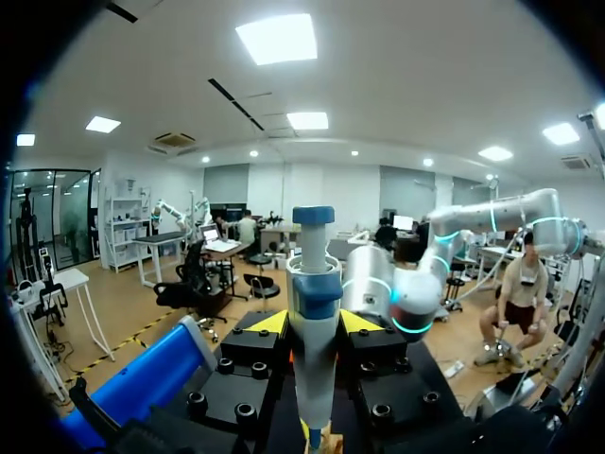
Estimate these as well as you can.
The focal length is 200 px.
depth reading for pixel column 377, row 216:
5.15 metres.
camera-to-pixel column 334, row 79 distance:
1.68 metres.
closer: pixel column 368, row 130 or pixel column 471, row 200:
Pixel column 368, row 130.
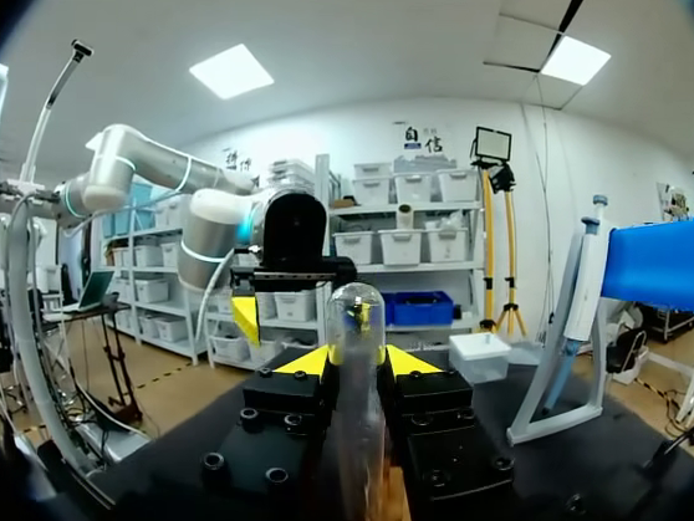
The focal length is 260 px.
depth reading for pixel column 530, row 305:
2.01 metres.
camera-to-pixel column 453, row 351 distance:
0.49 metres.
